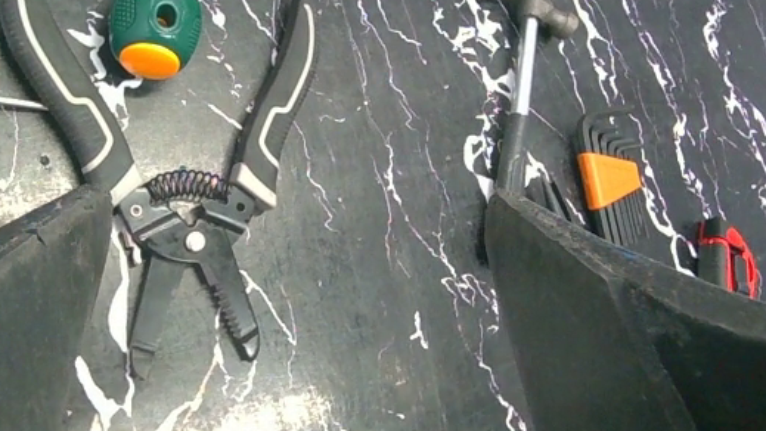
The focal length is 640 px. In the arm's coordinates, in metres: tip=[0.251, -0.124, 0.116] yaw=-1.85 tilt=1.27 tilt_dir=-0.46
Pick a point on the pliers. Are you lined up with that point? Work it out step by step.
Pliers: at (180, 244)
Where the gripper would land if it went straight down: (162, 256)
Error right in the picture ≈ 0.007 m
Error up in the picture ≈ 0.005 m
Picture right, in the arm's axes = (cos(yaw), sin(yaw)) = (cos(-1.85), sin(-1.85)) = (-0.276, -0.961)
Picture up, in the arm's axes = (-sin(yaw), cos(yaw)) = (0.961, -0.276)
Move = error right * picture right + error up * picture up = 0.007 * (-0.276, -0.961) + 0.005 * (0.961, -0.276) = (0.003, -0.008) m
New position = tip + move = (0.251, -0.124) + (0.003, -0.008) = (0.254, -0.132) m
Length of the move = sqrt(0.003^2 + (-0.008)^2) = 0.009 m
Lined up (within 0.02 m)? 0.009 < 0.02, so yes
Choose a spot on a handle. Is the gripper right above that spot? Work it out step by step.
Handle: at (53, 74)
Where the gripper would land if it went straight down: (162, 256)
Error right in the picture ≈ -0.046 m
Error up in the picture ≈ 0.058 m
Picture right, in the arm's axes = (cos(yaw), sin(yaw)) = (cos(-1.85), sin(-1.85)) = (-0.276, -0.961)
Picture up, in the arm's axes = (-sin(yaw), cos(yaw)) = (0.961, -0.276)
Move = error right * picture right + error up * picture up = -0.046 * (-0.276, -0.961) + 0.058 * (0.961, -0.276) = (0.068, 0.028) m
New position = tip + move = (0.251, -0.124) + (0.068, 0.028) = (0.319, -0.096) m
Length of the move = sqrt(0.068^2 + 0.028^2) = 0.074 m
Lined up (within 0.02 m)? 0.074 >= 0.02, so no
